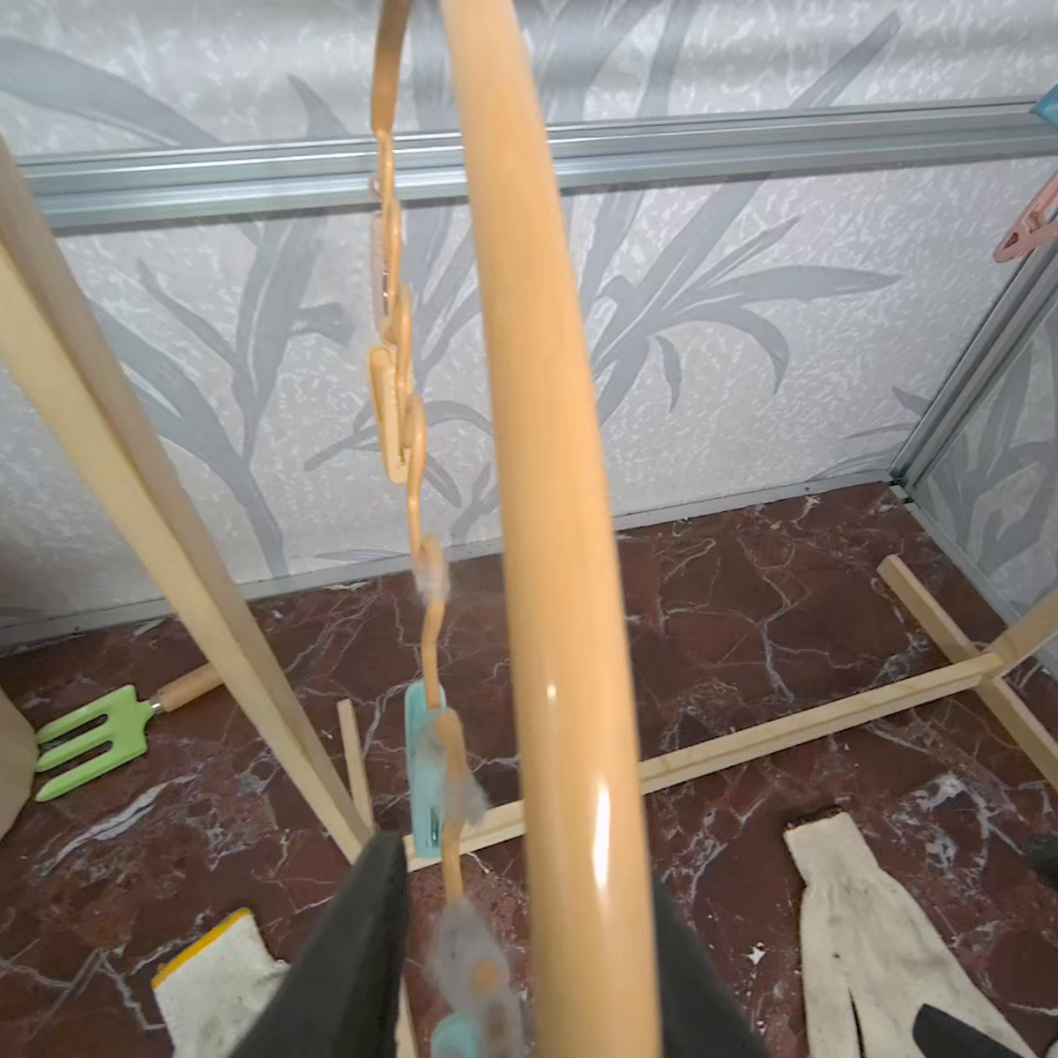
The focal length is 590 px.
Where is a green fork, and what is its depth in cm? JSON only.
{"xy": [123, 714], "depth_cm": 54.3}
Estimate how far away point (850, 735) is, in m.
0.554
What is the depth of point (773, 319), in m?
0.594
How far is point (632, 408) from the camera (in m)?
0.631
